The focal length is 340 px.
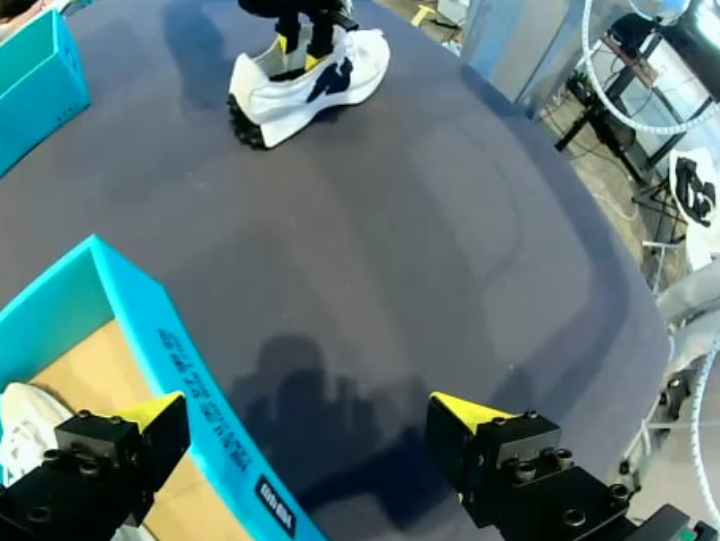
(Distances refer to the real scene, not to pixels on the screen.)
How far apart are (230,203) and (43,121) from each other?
0.424 metres

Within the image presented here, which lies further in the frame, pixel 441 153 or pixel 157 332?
pixel 441 153

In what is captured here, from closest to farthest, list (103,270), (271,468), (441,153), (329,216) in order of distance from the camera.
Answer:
(103,270), (271,468), (329,216), (441,153)

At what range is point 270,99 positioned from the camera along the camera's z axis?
0.349 meters

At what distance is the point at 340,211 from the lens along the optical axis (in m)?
0.395

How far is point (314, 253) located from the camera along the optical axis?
1.225ft

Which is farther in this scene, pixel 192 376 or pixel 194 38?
pixel 194 38

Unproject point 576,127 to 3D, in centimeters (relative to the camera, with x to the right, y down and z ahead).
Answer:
(94.1, -58.7, 110.9)

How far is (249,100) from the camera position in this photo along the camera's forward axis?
13.38 inches

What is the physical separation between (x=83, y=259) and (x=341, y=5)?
0.355 meters

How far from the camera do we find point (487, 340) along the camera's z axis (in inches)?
14.68

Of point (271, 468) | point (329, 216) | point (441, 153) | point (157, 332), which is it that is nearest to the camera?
point (157, 332)

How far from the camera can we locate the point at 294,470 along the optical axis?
11.62 inches

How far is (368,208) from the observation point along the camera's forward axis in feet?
1.319

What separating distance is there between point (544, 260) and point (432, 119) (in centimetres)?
26.5

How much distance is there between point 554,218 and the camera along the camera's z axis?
45.0 cm

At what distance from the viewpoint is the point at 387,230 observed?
1.300ft

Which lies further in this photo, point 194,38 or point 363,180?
point 194,38

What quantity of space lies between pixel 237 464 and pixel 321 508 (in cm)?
13.5

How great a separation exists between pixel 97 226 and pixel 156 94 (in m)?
0.251

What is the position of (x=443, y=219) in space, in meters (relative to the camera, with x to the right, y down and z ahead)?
(0.107, -0.063, 0.414)

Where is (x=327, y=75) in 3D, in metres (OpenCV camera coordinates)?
(-0.034, -0.252, 0.381)

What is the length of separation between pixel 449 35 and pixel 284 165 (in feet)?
7.241
